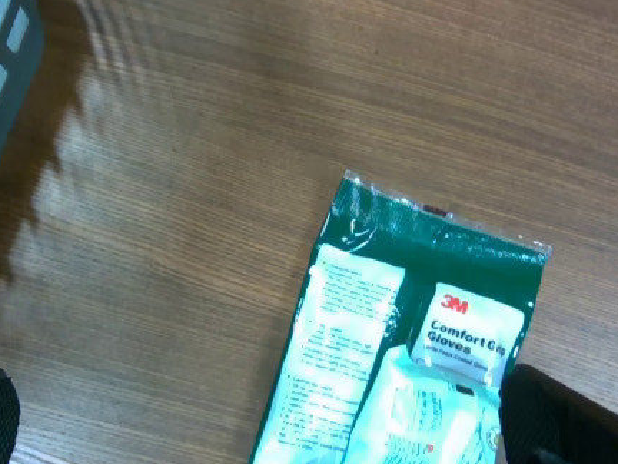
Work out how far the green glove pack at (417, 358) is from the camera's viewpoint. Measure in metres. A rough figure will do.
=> 0.28 m
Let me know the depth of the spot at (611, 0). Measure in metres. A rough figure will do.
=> 0.32 m
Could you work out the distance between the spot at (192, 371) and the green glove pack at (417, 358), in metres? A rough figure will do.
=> 0.13 m
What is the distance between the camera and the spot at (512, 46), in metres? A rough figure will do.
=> 0.31 m
